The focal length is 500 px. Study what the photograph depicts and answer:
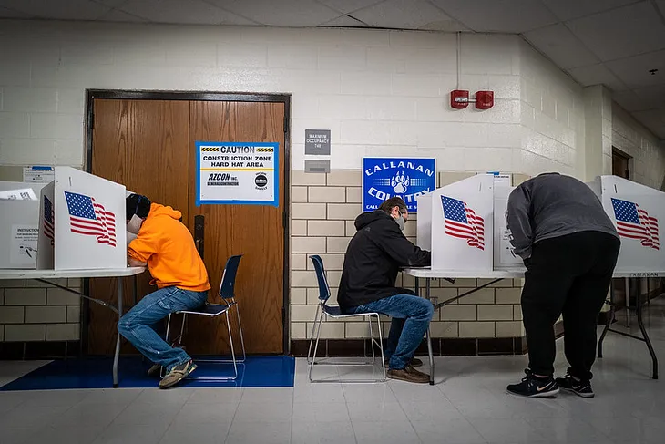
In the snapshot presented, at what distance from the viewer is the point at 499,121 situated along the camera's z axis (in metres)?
4.14

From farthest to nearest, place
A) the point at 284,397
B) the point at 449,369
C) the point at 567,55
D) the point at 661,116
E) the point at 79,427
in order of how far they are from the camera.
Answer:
the point at 661,116
the point at 567,55
the point at 449,369
the point at 284,397
the point at 79,427

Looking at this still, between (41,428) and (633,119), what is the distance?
24.7 feet

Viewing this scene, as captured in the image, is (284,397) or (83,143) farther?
(83,143)

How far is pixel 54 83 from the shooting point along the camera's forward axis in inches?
154

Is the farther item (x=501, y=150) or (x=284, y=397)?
(x=501, y=150)

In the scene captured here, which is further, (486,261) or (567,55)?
(567,55)

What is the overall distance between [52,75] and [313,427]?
3.32 m

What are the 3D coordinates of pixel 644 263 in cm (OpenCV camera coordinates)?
(220, 30, 353)

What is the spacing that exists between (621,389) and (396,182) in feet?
6.82

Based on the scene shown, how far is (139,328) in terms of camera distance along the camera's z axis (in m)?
3.12

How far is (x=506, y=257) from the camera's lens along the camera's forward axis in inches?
143

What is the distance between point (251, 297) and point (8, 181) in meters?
1.96

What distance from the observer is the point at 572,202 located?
2869mm

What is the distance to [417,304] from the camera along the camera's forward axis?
10.5 feet

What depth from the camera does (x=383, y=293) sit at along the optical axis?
323 centimetres

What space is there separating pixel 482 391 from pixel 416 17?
2.74 m

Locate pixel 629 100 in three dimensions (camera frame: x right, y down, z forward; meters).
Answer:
(3.60, -1.47, 6.05)

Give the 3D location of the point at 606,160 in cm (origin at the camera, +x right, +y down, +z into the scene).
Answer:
(289, -64, 528)

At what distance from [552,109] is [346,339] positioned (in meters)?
2.87

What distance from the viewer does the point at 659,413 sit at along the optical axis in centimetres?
270

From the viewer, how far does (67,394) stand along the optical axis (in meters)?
3.00

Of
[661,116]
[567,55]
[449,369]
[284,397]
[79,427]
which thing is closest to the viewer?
[79,427]
